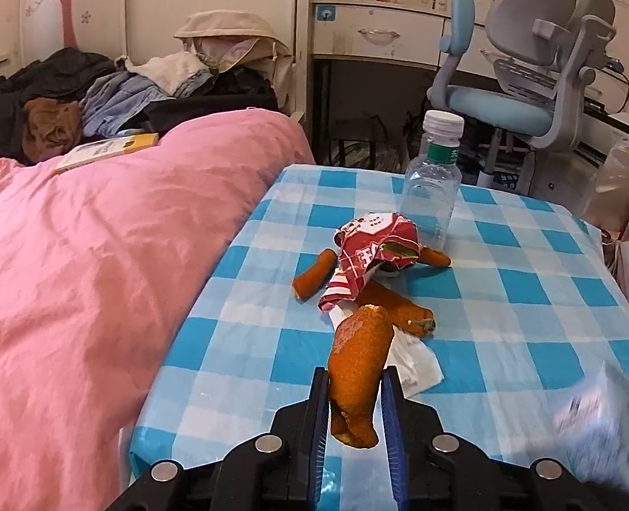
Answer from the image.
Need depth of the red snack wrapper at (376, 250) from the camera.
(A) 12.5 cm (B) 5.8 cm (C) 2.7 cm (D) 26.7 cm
(D)
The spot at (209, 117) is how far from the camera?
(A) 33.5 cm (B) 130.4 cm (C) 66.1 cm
(C)
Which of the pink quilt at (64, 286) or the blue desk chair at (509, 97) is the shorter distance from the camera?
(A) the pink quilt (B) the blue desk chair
(A)
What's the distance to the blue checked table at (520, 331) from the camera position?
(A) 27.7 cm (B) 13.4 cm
(A)
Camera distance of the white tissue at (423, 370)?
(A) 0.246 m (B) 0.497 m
(A)
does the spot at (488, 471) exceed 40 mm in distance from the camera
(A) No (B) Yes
(B)
